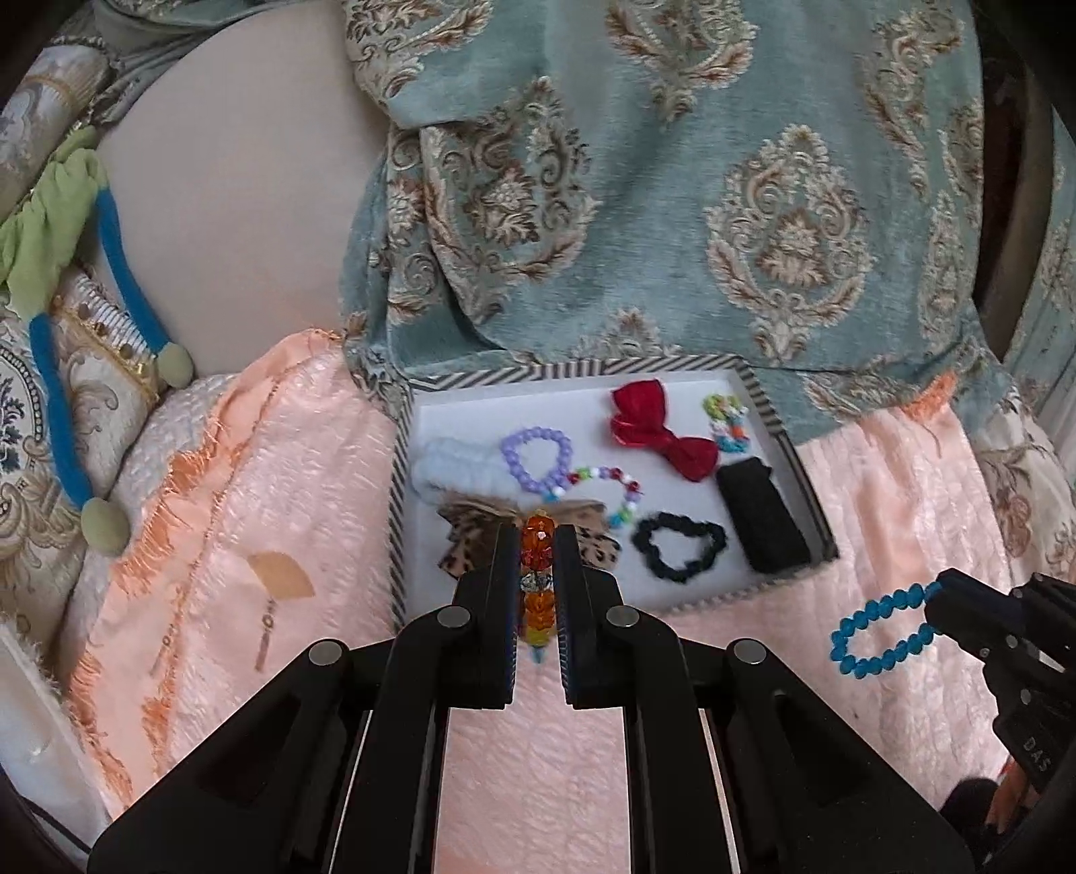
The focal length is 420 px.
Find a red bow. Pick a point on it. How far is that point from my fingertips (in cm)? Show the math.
Where the fingertips would meet: at (532, 548), depth ~ 13.1 cm
Red bow: at (637, 426), depth ~ 34.0 cm
Forward = object depth - fingertip depth = 34.0 - 13.1 = 20.9 cm
Right of the fingertips ~ 8.7 cm
Down from the fingertips ~ -4.6 cm
Straight-line distance = sqrt(forward**2 + right**2 + down**2) = sqrt(20.9**2 + 8.7**2 + (-4.6)**2) = 23.1 cm
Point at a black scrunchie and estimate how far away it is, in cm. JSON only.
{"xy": [678, 523], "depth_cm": 30.4}
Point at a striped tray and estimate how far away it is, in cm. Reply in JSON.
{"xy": [405, 396], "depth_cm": 34.9}
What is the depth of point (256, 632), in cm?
24.9
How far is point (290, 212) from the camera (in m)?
0.368
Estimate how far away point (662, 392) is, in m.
0.357
